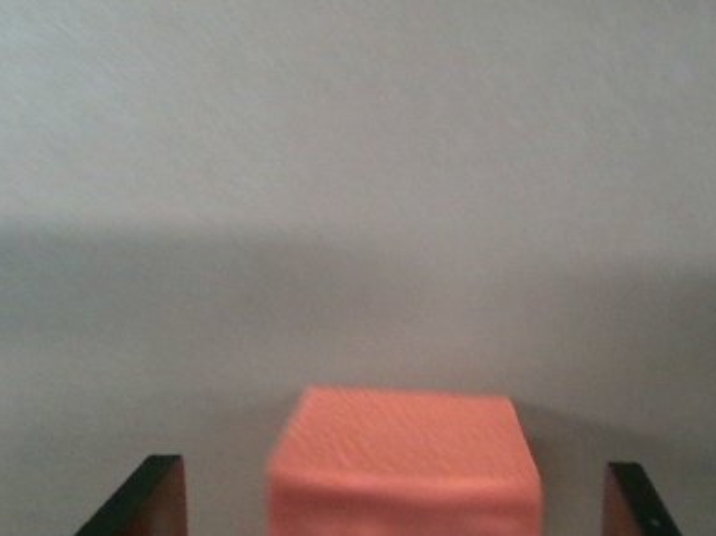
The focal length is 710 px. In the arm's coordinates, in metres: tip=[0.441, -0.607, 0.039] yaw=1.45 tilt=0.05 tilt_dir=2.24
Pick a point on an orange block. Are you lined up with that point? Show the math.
Orange block: pixel (401, 525)
Where the gripper would land: (396, 497)
Error right in the image ≈ 0.001 m
Error up in the image ≈ 0.000 m
Image right, in the arm's axes = (cos(yaw), sin(yaw)) = (cos(1.45), sin(1.45)) = (0.121, 0.993)
Image up, in the arm's axes = (-sin(yaw), cos(yaw)) = (-0.993, 0.121)
Move = error right × image right + error up × image up = 0.001 × (0.121, 0.993) + 0.000 × (-0.993, 0.121) = (0.000, 0.001) m
Target = tip + move = (0.441, -0.607) + (0.000, 0.001) = (0.441, -0.606) m
Length of the move = √(0.000² + 0.001²) = 0.001 m
Lined up (within 0.02 m)? 0.001 < 0.02, so yes
